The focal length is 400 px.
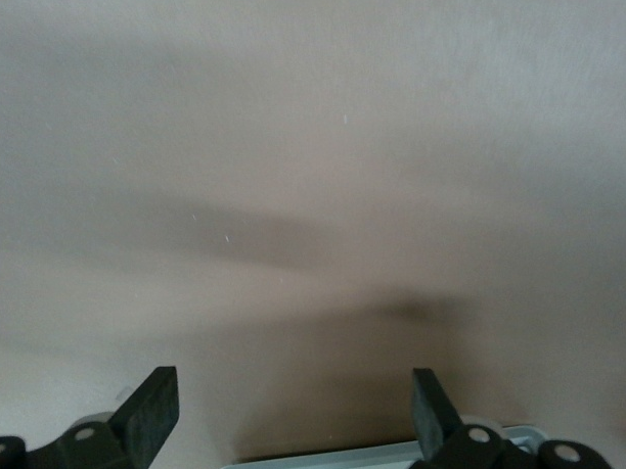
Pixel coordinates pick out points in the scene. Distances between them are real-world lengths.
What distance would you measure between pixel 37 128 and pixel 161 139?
0.249 ft

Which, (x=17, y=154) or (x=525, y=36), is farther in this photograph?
(x=17, y=154)

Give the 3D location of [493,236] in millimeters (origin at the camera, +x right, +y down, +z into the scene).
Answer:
(119, 1, 259)

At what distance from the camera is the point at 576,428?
1.064 ft

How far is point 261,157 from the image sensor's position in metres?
0.24

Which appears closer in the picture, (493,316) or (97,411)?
(493,316)

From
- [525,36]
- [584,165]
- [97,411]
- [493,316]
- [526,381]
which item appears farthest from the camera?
[97,411]

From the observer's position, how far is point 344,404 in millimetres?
323

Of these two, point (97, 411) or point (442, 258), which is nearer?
point (442, 258)

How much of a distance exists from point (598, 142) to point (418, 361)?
19.0 centimetres

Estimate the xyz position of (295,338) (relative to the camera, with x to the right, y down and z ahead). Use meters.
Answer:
(-0.013, 0.079, 0.298)

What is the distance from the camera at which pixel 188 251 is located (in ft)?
0.89

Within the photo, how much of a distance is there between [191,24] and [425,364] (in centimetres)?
27.8

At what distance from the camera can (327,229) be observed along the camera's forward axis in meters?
0.26

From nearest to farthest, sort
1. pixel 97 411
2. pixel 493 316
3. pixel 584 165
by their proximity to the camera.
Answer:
pixel 584 165, pixel 493 316, pixel 97 411

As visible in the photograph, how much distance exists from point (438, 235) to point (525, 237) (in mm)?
58

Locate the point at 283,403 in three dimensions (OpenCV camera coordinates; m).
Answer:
(-0.024, 0.139, 0.324)

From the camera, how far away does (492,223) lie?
25.6cm

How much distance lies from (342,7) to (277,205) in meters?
0.12

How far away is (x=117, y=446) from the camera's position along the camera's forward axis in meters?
0.10

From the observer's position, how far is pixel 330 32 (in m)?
0.22

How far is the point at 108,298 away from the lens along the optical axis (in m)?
0.29

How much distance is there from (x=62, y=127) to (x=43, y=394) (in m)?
0.23
